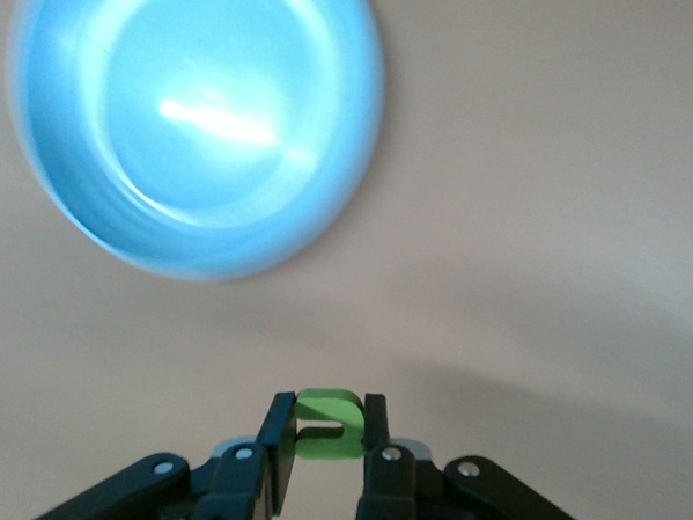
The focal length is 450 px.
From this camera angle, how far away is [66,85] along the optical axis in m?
0.256

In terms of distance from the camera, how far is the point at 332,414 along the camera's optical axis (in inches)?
5.93

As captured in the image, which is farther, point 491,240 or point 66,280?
point 66,280

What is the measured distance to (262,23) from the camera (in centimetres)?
23.9

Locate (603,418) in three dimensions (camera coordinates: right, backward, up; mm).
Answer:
(139, -237, -86)

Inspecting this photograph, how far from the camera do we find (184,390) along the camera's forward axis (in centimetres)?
27.5

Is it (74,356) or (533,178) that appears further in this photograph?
(74,356)

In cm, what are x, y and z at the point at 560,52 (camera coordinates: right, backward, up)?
(10.9, -22.5, 10.5)

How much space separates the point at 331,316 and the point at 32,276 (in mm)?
193

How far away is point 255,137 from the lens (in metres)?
0.246

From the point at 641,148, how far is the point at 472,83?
9.1 cm

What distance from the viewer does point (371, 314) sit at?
25.2cm

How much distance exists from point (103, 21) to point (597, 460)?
0.366 meters

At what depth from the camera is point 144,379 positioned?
0.279m

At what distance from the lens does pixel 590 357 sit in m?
0.235

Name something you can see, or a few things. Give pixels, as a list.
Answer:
- small green letter (326,424)

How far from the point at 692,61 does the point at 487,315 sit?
6.29 inches

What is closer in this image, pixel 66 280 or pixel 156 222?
pixel 156 222
